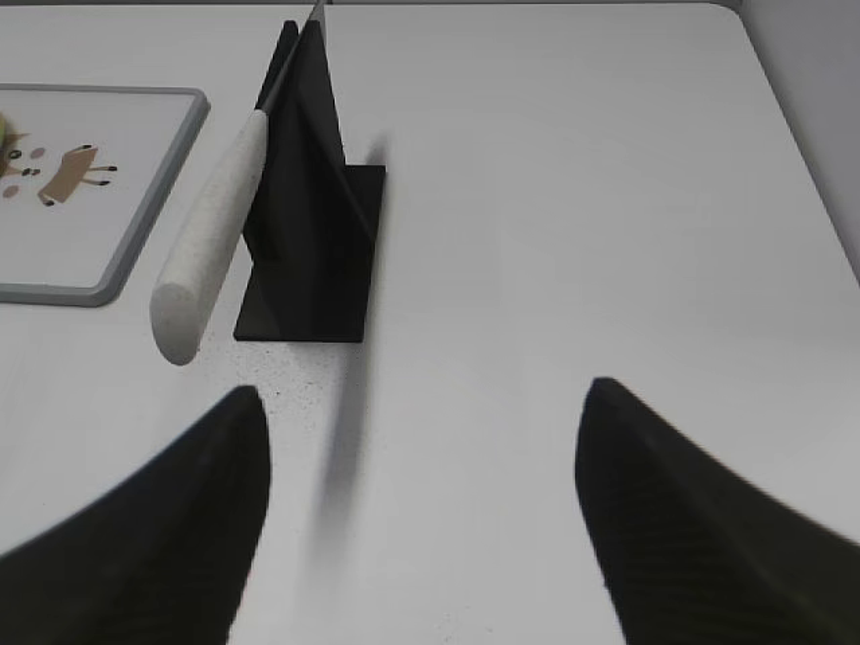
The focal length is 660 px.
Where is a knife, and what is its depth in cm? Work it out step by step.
Location: (215, 229)
Endpoints: (205, 183), (252, 201)
Span in the image = sqrt((252 - 205)^2 + (201 - 183)^2) = 50 px
True span: about 2.0 cm
Depth = focal length * true span / span in the image = 660 * 2.0 / 50 = 26.4 cm
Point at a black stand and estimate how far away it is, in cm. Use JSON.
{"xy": [317, 202], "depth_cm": 39.0}
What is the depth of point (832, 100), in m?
0.468
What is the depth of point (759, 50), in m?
0.573
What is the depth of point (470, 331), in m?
0.394
